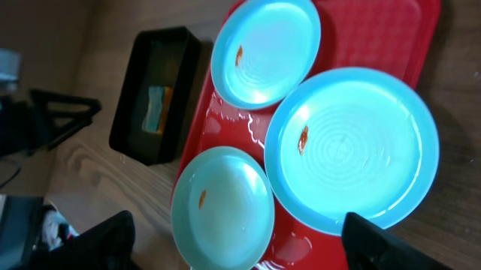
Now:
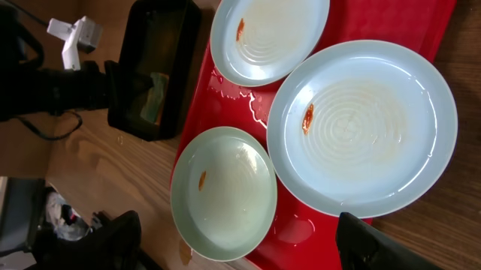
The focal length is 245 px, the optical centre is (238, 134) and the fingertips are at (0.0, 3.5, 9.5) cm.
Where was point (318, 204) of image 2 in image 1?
[314, 222]
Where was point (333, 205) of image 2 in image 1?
[329, 223]
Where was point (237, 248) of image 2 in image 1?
[236, 266]
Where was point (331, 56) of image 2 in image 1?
[323, 82]
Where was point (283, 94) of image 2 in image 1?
[279, 116]
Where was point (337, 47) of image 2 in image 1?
[328, 73]
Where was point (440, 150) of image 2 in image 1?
[425, 170]
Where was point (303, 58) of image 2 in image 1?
[297, 83]
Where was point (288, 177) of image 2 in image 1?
[284, 195]
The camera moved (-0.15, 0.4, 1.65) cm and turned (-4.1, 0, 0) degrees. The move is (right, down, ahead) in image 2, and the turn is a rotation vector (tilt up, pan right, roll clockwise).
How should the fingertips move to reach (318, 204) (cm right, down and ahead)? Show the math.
Same point in image 1: (314, 222)
Lens distortion: small
With the camera's turn undone = (314, 222) rotated by (4.1, 0, 0) degrees = (312, 203)
Disparity in x = 312 - 318 = -6 px, too small to triangulate
Depth by eye ≈ 26.4 cm
Right of the camera ≈ 8.7 cm
Down from the camera ≈ 7.7 cm
Offset = (right, down, depth) - fingertips = (8.7, 7.7, 26.4) - (0.0, 3.5, 9.5) = (8.7, 4.2, 16.9) cm
If I closed now, would that point be between the fingertips? no
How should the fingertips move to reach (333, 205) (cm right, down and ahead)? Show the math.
Same point in image 1: (329, 223)
Lens distortion: small
With the camera's turn undone = (329, 223) rotated by (4.1, 0, 0) degrees = (327, 204)
Disparity in x = 327 - 333 = -6 px, too small to triangulate
Depth by eye ≈ 26.0 cm
Right of the camera = (x - centre x) * depth / focal length = (333 - 238) * 26.0 / 245 = 10.1 cm
Down from the camera = (y - centre y) * depth / focal length = (205 - 134) * 26.0 / 245 = 7.5 cm
Offset = (right, down, depth) - fingertips = (10.1, 7.5, 26.0) - (0.0, 3.5, 9.5) = (10.1, 4.0, 16.5) cm
If I closed now, would that point be between the fingertips? no
